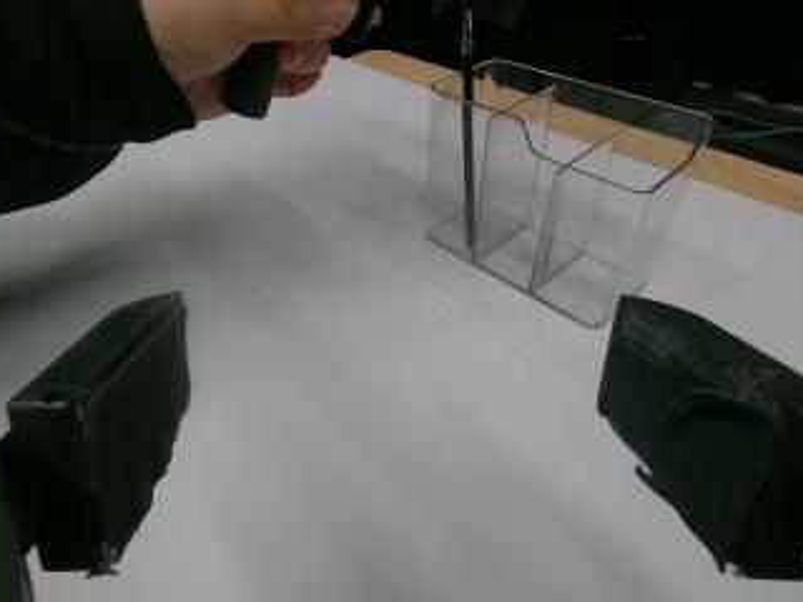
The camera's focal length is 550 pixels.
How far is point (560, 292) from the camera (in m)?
0.297
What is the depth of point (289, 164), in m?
0.452
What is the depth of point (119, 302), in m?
0.338
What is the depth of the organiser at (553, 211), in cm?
29.5
